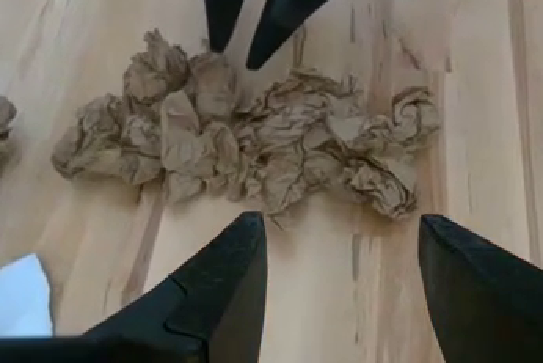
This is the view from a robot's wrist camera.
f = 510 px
How far away is the white scrap at (5, 300) from the hand's fingertips?
[A] 25.2 cm [B] 70.7 cm [C] 42.2 cm [D] 15.0 cm
Answer: [A]
